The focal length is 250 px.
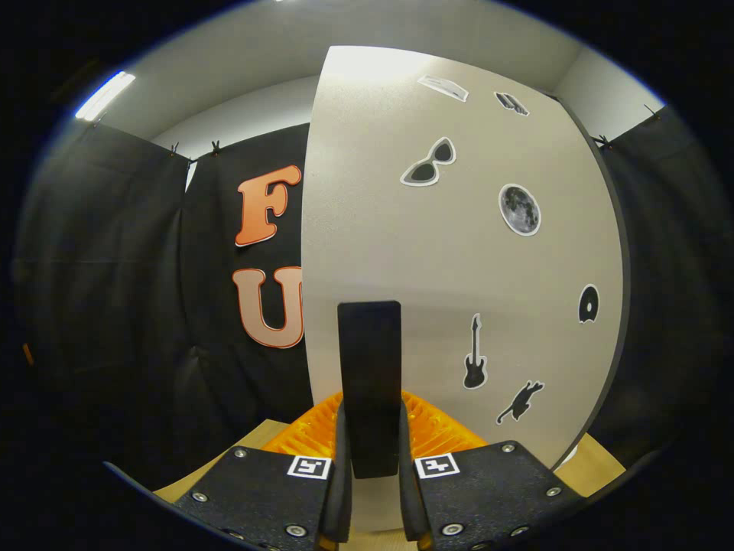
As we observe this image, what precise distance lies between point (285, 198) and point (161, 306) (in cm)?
67.9

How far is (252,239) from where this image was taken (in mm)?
825

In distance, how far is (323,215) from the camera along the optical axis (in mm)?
162

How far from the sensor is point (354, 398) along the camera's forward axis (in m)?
0.116

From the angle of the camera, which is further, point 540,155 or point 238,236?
point 238,236

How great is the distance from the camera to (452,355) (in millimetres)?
158

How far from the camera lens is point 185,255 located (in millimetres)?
817

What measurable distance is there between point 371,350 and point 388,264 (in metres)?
0.066

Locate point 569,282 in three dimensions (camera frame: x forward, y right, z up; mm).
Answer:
(151, 165, -5)

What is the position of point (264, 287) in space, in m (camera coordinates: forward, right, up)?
(0.811, -0.362, -0.046)

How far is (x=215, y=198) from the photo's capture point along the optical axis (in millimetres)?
865

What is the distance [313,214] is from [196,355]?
1020 millimetres

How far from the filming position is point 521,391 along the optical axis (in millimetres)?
154

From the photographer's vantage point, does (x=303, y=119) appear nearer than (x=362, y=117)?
No

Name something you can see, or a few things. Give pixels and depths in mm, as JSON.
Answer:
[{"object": "sticker-covered door", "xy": [460, 252], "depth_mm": 157}]

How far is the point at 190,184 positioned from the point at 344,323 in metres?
1.210

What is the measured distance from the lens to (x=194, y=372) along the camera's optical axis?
2.490ft

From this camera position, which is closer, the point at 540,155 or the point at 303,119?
the point at 540,155
